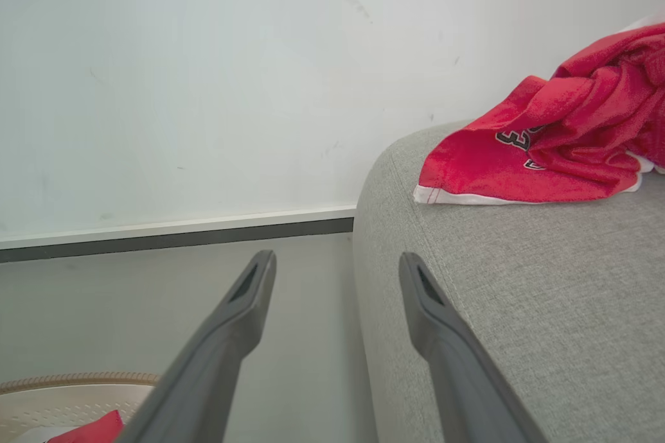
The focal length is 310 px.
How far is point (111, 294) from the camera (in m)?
0.589
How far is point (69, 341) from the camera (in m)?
0.515
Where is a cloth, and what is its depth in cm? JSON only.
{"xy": [640, 107], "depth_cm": 16.4}
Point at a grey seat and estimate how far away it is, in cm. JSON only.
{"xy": [597, 287], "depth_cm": 15.3}
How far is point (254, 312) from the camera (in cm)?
8.4
